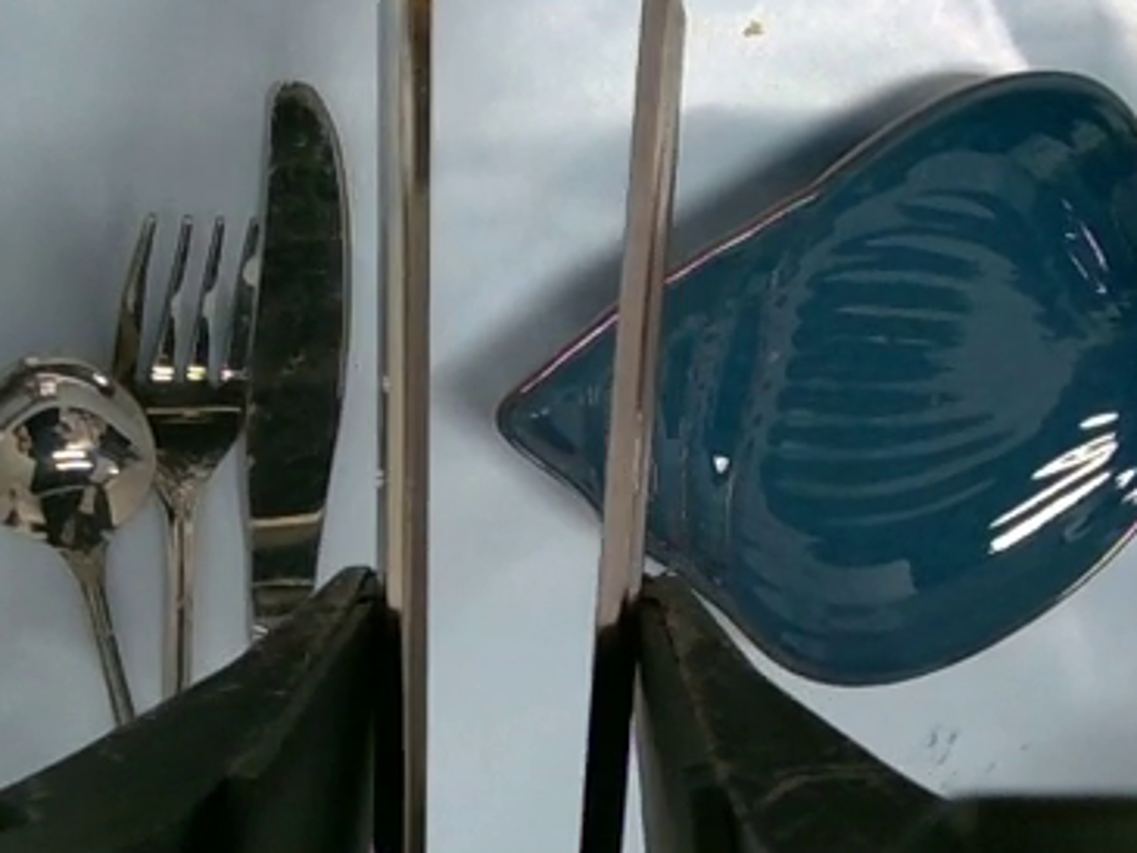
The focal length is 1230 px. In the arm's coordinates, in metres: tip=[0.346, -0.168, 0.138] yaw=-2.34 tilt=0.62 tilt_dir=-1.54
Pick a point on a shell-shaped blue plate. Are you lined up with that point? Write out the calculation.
Shell-shaped blue plate: pixel (923, 406)
Where the gripper would land if lowered vertically: (273, 313)
Gap right in the image ≈ 0.154 m
Gap up in the image ≈ -0.041 m
Image right, in the arm's axes = (cos(yaw), sin(yaw)) = (cos(-2.34), sin(-2.34)) = (-0.696, -0.718)
Image up, in the arm's axes = (-sin(yaw), cos(yaw)) = (0.718, -0.696)
Move = gap right × image right + gap up × image up = 0.154 × (-0.696, -0.718) + (-0.041) × (0.718, -0.696) = (-0.137, -0.082) m
Target = tip + move = (0.346, -0.168) + (-0.137, -0.082) = (0.209, -0.250) m
Distance to move = √((-0.137)² + (-0.082)²) = 0.160 m
Lined up (within 0.02 m)? 0.160 ≥ 0.02, so no
